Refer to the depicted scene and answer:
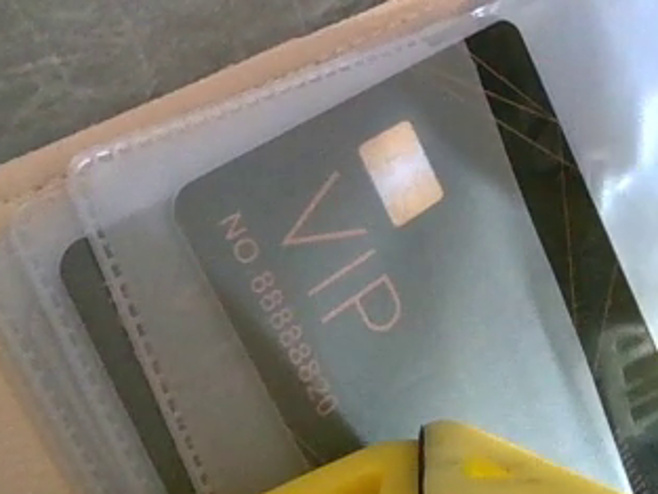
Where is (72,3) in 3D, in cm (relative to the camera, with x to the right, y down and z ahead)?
(-2.8, -2.7, 9.3)

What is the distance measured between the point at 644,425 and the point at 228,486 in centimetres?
6.2

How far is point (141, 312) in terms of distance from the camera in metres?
0.089

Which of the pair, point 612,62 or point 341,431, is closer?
point 341,431

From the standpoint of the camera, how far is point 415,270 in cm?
10.2

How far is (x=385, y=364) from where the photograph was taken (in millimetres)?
100

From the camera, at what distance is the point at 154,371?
0.295 feet

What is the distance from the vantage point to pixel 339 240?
0.319 ft

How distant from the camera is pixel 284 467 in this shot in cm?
9.5

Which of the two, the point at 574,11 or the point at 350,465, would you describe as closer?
the point at 350,465

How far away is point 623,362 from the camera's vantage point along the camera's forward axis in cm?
11.7

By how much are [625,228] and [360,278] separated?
4.6cm

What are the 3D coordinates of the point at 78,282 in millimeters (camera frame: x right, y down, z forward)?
(-25, 3, 87)

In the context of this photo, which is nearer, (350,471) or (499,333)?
(350,471)

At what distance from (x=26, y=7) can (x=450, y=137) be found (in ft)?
0.170

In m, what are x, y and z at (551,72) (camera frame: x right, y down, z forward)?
(0.032, -0.025, 0.115)

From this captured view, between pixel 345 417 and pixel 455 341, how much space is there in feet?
0.056

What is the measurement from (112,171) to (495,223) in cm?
4.8

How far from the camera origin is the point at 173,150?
92mm

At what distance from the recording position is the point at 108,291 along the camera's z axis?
88mm

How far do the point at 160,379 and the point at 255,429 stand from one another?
12 mm
